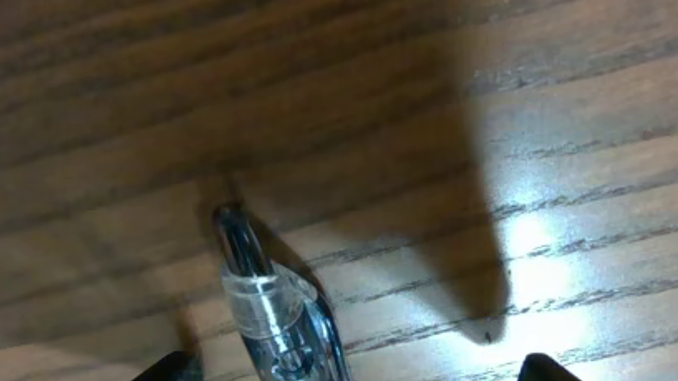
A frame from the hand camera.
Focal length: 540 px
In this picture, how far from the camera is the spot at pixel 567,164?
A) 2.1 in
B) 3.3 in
B
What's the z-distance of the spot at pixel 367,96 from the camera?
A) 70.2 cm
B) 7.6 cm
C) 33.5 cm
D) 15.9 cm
B
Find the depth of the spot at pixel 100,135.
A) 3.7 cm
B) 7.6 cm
B
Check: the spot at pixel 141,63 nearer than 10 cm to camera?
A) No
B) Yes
B
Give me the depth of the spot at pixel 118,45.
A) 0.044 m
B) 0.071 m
B
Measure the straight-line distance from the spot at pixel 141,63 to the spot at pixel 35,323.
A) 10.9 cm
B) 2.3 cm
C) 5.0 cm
C
